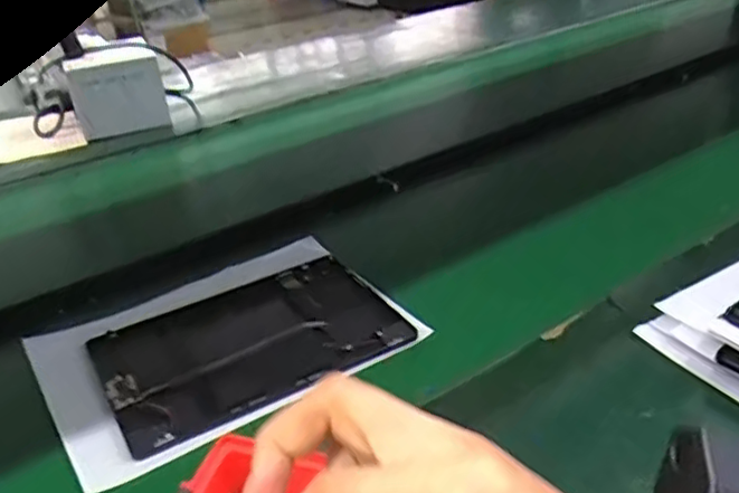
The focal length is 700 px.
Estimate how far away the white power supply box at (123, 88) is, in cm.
102.7
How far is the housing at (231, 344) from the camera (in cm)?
58.4
